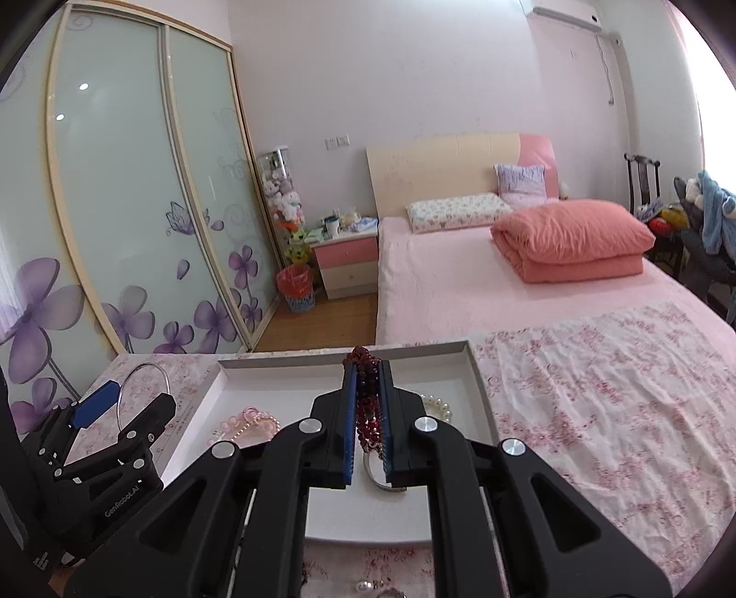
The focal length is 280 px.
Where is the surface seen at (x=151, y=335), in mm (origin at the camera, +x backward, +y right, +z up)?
(-937, -916, -154)

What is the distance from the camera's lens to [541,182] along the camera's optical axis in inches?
66.27

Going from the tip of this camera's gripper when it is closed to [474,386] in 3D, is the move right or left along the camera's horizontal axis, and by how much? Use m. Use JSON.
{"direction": "right", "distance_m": 0.105}

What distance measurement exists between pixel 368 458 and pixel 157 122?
1.639 metres

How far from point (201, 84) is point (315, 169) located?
1.100 m

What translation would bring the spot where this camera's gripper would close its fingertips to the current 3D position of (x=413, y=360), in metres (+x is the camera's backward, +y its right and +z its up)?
(-0.180, 0.050, -0.033)

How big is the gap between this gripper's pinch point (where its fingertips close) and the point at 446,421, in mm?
150

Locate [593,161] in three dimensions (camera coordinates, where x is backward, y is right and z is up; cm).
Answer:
(-166.5, 196.8, 120.0)

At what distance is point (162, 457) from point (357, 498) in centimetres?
21.1

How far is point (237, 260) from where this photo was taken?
1.678 meters

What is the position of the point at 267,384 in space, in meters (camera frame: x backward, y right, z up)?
(-0.331, -0.127, -0.108)

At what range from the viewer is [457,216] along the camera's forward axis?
5.139 ft

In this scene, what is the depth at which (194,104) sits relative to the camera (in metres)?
1.171

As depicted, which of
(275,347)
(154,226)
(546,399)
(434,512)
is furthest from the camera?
(275,347)

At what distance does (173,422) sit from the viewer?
28.8cm

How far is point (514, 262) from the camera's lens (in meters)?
1.099

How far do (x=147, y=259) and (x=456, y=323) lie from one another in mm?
1270

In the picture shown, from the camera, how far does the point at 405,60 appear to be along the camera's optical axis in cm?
149.9

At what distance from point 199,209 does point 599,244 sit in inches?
73.72

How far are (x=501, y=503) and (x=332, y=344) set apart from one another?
159.4 cm

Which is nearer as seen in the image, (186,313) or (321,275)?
(186,313)

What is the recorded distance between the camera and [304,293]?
6.384 feet

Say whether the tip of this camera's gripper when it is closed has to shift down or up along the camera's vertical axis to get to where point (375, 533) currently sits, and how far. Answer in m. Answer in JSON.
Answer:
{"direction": "down", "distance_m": 0.142}

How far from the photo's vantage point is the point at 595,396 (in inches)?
8.34

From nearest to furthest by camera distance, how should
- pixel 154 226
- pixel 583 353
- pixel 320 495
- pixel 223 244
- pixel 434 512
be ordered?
1. pixel 434 512
2. pixel 320 495
3. pixel 583 353
4. pixel 154 226
5. pixel 223 244

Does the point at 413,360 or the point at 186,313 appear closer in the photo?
the point at 413,360

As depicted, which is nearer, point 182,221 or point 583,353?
point 583,353
